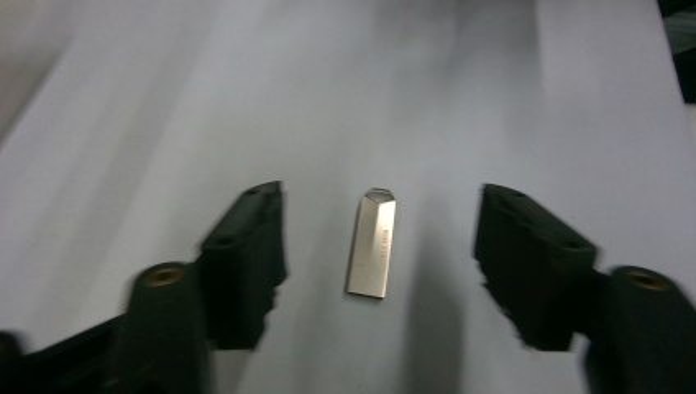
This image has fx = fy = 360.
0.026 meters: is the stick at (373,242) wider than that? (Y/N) N.
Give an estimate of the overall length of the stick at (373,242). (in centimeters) Approximately 3.9 centimeters.
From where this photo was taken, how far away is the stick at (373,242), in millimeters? Approximately 124 millimeters.
